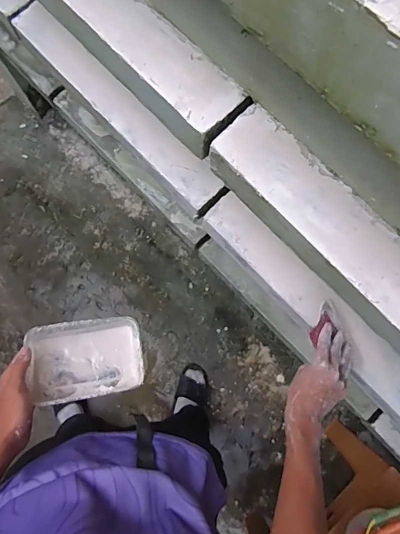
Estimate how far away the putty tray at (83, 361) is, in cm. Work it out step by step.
Endpoints: (25, 376), (143, 359)
True size ≈ 18.4 cm
Size in pixels = √((143 - 25)² + (376 - 359)²) = 119 px
Focal length ≈ 380 px
Distance = focal length × true size / size in pixels = 380 × 18.4 / 119 = 58.8 cm
